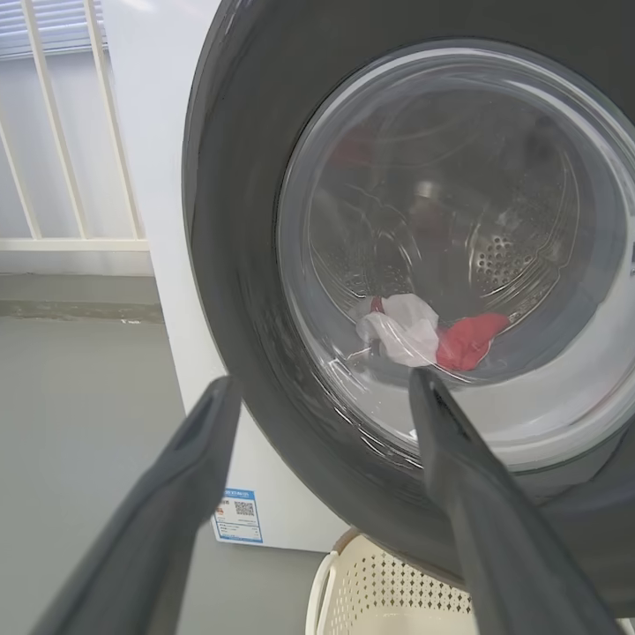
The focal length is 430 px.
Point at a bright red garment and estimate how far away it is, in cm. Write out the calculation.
Location: (465, 340)
Edges: (451, 326), (487, 352)
Size in pixels = √((487 − 451)² + (352 − 326)²) = 44 px
Real size ≈ 4.6 cm
Depth = focal length × real size ÷ size in pixels = 430 × 4.6 ÷ 44 = 45.0 cm
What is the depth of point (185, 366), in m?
0.47
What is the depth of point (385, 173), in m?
0.41
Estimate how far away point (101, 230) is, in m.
1.21
